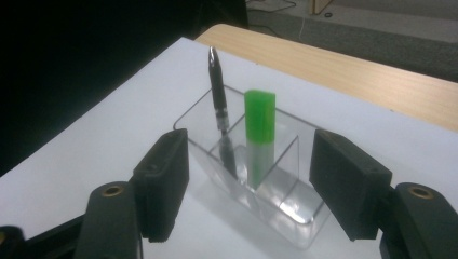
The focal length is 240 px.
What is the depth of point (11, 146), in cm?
52.1
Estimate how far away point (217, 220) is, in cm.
24.5
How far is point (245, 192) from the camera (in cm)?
18.0
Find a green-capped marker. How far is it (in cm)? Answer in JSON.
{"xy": [259, 99], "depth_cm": 18.1}
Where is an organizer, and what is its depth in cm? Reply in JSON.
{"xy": [285, 202], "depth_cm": 23.8}
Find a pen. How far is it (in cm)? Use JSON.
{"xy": [226, 148], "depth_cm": 19.1}
